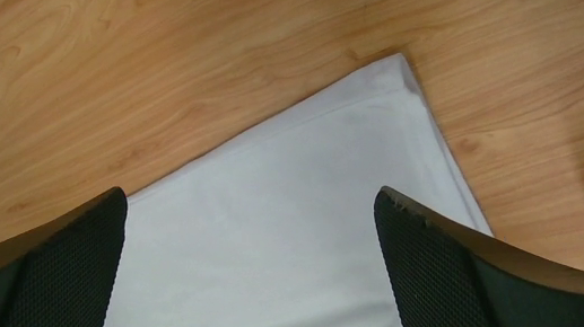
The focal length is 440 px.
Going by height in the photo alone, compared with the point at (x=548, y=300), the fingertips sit higher.
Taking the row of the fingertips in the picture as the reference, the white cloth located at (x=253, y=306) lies below it.
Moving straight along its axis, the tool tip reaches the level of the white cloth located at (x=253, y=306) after 0.040 m.
